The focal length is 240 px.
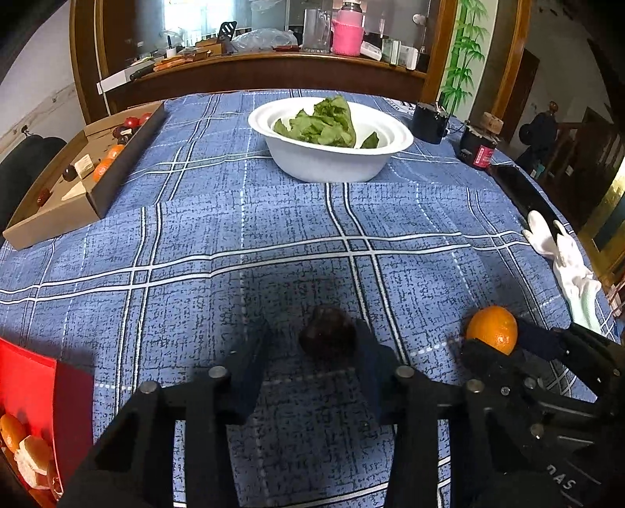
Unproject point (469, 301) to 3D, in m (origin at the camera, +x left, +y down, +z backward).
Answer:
(-0.115, 0.028, -0.146)

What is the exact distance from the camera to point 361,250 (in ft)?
0.535

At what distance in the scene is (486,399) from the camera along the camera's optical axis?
0.055 m

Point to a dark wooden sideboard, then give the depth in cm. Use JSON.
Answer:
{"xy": [273, 72], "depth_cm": 50.2}

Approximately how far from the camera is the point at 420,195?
0.209 m

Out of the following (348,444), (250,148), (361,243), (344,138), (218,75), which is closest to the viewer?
(348,444)

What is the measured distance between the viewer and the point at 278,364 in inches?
4.58

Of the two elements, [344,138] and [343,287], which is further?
[344,138]

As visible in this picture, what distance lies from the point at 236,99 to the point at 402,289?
0.422 meters

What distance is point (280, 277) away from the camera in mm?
146

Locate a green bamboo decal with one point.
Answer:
(461,58)

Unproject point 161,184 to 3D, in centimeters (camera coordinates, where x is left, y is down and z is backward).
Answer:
(15.4, -8.1, -20.3)

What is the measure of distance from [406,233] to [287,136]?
125 mm

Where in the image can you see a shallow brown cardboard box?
(74, 183)

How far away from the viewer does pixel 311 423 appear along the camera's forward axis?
99 mm

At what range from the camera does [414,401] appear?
0.061m

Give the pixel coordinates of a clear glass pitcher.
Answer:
(317, 29)

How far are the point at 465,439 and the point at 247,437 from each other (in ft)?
0.310

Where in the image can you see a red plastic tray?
(35,395)

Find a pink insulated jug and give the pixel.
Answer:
[347,35]

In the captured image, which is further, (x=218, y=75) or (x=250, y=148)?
(x=218, y=75)

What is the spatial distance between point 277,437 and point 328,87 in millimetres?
728

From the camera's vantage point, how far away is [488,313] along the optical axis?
117mm
